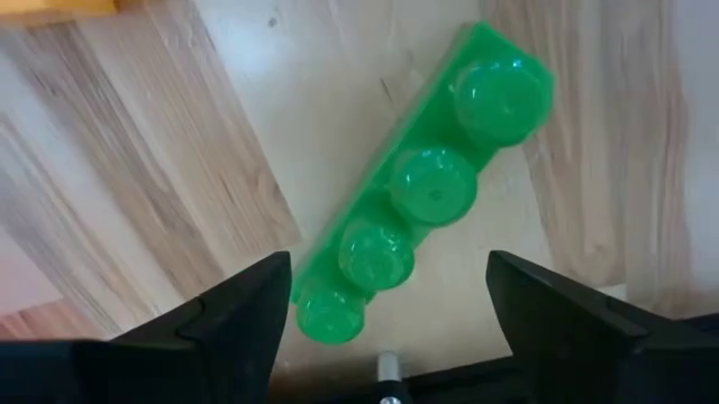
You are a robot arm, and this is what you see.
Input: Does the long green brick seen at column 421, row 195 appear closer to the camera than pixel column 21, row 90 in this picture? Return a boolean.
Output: True
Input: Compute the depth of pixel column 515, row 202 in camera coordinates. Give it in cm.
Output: 15.4 cm or so.
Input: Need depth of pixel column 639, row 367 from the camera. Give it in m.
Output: Maybe 0.056 m.
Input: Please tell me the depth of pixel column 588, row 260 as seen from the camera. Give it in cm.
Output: About 16.5 cm.
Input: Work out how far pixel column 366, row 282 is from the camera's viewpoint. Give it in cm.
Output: Estimated at 12.7 cm.
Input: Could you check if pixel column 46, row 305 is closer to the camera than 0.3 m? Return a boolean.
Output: True
